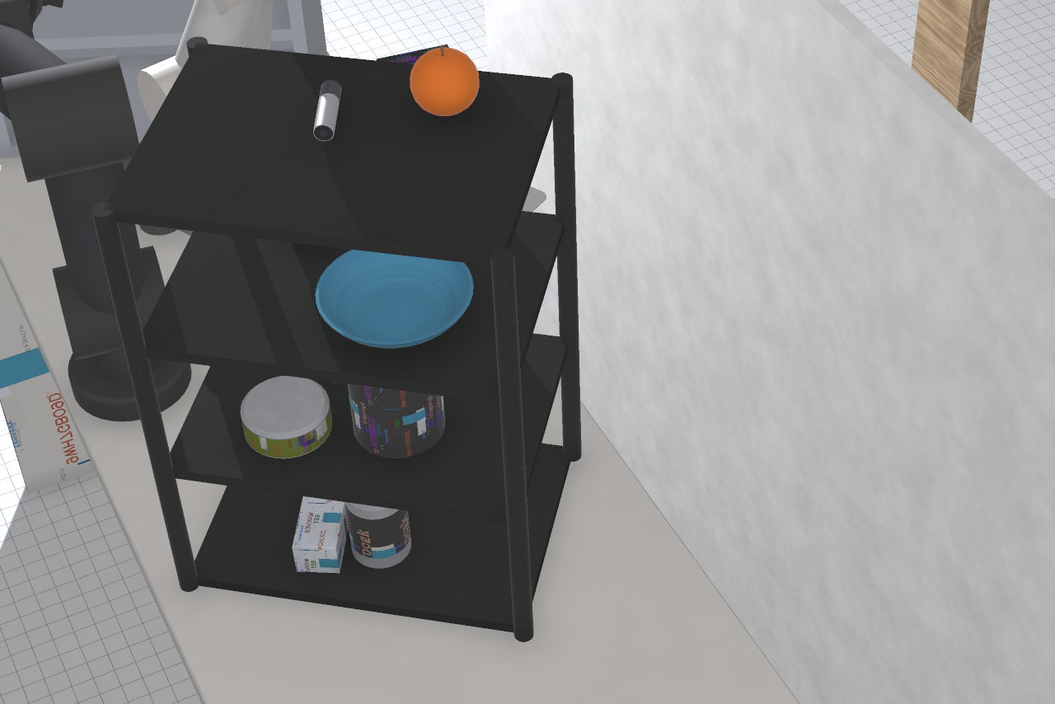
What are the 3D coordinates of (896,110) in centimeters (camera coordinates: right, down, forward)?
(36.6, -23.9, 201.9)

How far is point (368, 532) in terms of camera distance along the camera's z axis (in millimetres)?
2002

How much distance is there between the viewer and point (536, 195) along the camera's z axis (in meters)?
2.47

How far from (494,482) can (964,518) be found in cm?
56.8

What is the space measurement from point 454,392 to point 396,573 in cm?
32.7

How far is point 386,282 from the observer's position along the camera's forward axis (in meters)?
1.86

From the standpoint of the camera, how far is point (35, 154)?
1.89 meters

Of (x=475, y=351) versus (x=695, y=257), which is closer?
(x=475, y=351)

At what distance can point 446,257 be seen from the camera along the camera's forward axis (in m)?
1.66

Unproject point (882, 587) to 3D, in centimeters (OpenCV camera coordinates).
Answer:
(42.2, 28.0, 242.0)

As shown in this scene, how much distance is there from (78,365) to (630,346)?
951 mm

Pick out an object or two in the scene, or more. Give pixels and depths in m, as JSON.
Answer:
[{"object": "can", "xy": [286, 416], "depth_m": 1.925}, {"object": "battery", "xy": [327, 110], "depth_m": 1.769}]

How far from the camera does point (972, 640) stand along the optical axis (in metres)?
2.25

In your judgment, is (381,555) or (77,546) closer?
(381,555)

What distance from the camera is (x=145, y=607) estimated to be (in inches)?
126.77

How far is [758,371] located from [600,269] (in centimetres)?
46.4

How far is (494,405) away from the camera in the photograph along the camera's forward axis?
1.98 metres
